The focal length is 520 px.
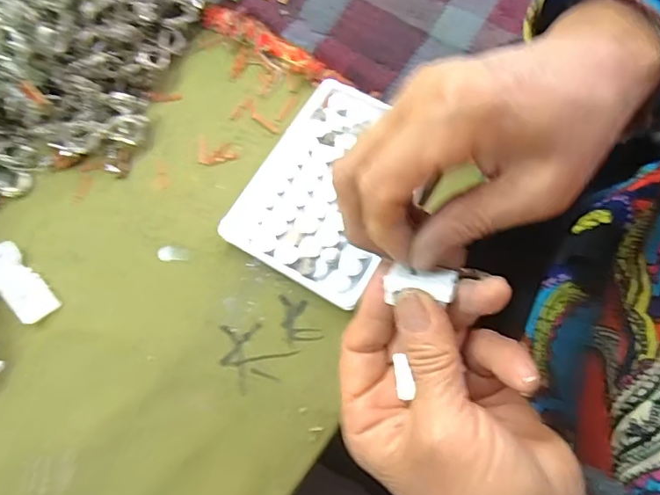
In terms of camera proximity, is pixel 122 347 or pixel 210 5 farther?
pixel 210 5

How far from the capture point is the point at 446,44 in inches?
13.55

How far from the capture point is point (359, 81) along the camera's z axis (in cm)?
34.5

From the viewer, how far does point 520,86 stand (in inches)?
6.87

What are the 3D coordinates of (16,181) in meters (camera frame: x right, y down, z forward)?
(-0.213, -0.045, 0.351)

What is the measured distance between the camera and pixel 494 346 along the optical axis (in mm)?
219

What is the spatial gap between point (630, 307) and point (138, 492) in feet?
0.934

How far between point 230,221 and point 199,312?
58mm

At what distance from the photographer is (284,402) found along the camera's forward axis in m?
0.294

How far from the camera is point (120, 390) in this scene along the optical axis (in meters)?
0.303

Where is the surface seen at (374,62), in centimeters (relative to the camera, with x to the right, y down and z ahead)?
(3.1, -12.6, 34.7)

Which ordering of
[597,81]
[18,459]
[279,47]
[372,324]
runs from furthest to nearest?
1. [279,47]
2. [18,459]
3. [372,324]
4. [597,81]

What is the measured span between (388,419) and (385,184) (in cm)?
10.1

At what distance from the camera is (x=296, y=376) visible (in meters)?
0.298

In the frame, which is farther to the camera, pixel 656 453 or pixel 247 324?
pixel 247 324

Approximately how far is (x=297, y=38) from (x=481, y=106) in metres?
0.223

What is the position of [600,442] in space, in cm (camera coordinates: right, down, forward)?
(14.9, 10.7, 29.2)

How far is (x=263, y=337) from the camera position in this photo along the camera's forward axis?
30.7 centimetres

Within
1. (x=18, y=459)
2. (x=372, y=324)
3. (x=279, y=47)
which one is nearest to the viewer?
(x=372, y=324)

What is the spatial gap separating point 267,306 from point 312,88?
0.157 m

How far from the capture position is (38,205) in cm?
34.7

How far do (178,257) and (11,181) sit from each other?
0.133 metres
